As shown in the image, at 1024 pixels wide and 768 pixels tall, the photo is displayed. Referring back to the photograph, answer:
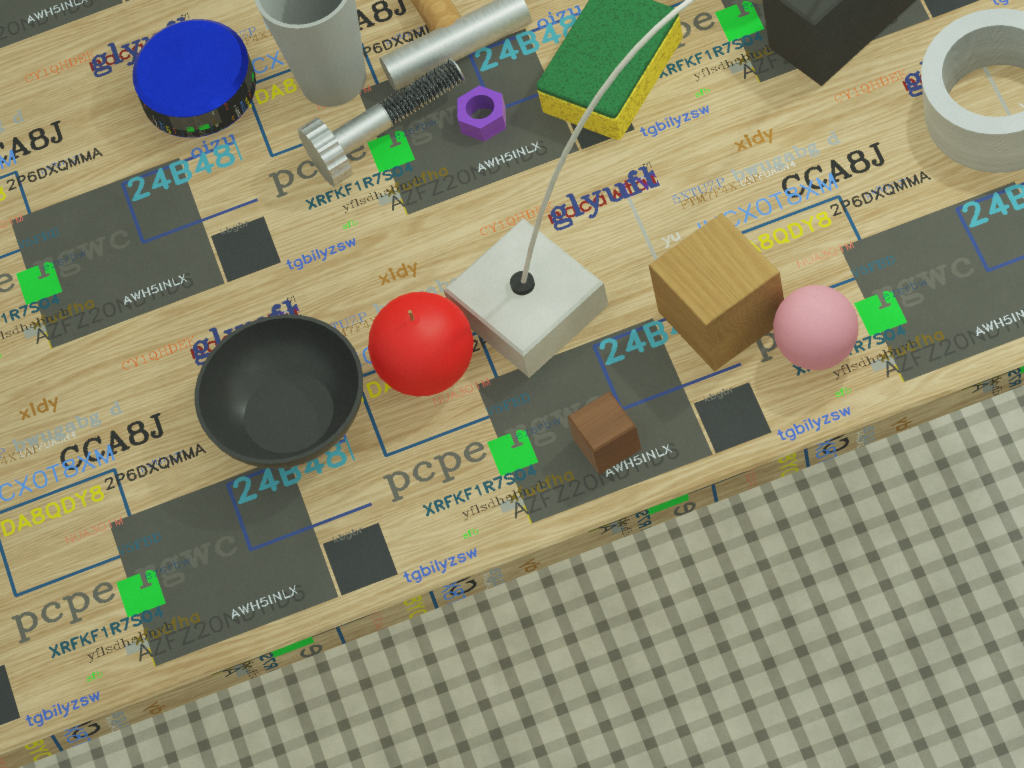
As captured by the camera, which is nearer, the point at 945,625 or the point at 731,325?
the point at 731,325

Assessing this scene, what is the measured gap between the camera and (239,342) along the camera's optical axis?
94.59 inches

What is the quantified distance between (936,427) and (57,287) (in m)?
0.94

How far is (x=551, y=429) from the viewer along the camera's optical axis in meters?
2.37

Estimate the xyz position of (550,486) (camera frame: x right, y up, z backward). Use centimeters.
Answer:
(2.6, -6.8, -234.6)

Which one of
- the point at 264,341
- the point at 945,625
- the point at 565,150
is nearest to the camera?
the point at 565,150

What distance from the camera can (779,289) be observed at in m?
2.35

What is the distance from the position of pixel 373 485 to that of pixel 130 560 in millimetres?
171

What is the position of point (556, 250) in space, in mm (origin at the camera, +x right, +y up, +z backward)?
(30, 91, -2398)

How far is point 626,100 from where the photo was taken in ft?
8.05

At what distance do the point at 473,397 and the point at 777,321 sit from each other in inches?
8.49

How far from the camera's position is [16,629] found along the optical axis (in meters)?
2.35

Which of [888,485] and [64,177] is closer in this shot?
[64,177]

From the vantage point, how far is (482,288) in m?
2.39

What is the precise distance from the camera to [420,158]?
8.178 feet

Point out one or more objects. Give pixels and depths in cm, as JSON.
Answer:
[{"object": "bowl", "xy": [279, 391], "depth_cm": 240.9}, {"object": "bolt", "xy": [372, 122], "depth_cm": 247.5}]

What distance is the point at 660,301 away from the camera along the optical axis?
237.9cm

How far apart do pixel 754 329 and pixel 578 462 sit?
14.9 cm
